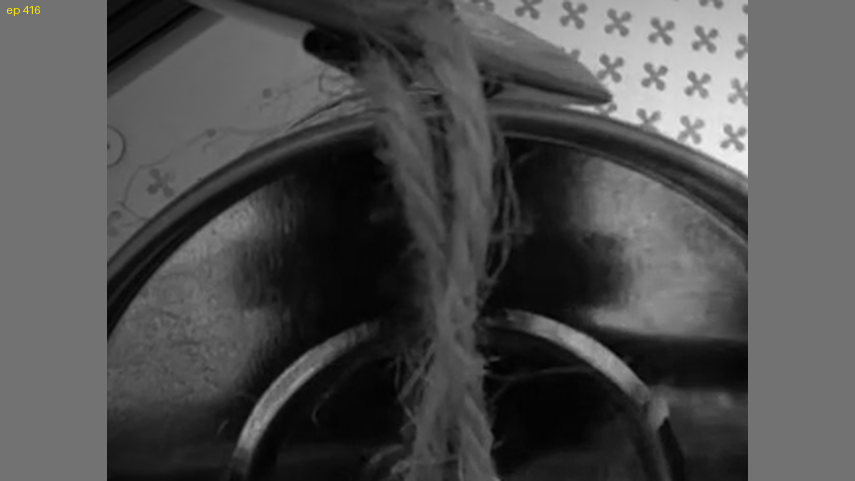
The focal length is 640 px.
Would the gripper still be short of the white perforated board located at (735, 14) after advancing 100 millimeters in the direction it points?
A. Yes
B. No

B.

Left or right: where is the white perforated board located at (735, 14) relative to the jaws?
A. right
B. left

A.

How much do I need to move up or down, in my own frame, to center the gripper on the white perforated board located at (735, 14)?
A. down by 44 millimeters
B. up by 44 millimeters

B.

